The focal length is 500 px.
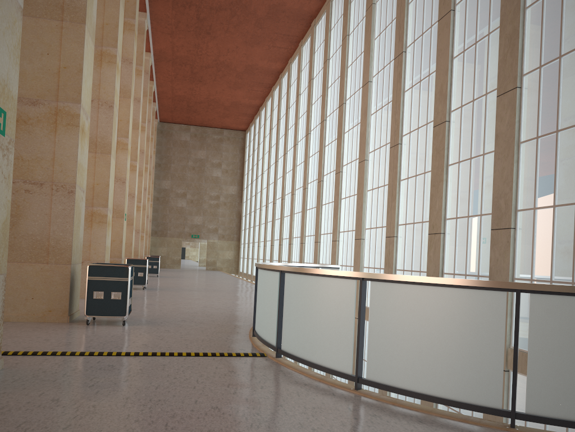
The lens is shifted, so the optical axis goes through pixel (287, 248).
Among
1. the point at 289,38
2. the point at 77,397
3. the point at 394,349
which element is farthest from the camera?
the point at 289,38

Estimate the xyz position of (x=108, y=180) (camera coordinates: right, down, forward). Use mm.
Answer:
(-6916, -2609, 19154)

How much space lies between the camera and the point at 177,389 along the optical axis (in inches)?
275

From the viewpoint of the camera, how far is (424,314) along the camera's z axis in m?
6.67

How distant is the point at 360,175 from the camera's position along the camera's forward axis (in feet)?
73.7

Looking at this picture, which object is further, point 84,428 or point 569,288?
point 569,288

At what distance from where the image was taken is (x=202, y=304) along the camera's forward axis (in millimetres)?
18951

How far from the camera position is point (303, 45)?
114 ft

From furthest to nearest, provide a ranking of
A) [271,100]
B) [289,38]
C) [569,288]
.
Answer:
1. [271,100]
2. [289,38]
3. [569,288]

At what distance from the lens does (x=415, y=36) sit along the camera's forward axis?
18171 mm

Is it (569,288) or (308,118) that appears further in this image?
(308,118)

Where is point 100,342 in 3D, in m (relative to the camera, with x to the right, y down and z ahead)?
(-3.85, 1.93, 10.24)

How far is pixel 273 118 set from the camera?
44618 mm

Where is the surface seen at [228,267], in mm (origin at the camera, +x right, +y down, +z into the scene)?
(-7193, 2305, 60908)

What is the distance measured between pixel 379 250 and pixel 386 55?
8.12m

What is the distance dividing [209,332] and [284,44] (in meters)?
29.1

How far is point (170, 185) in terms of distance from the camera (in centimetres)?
5940

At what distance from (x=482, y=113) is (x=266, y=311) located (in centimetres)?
859

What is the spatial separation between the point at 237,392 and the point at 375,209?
1503 centimetres

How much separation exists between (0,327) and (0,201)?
6.31 feet

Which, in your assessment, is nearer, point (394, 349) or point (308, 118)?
point (394, 349)

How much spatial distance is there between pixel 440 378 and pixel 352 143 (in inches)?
742

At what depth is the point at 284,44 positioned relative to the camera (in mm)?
35973
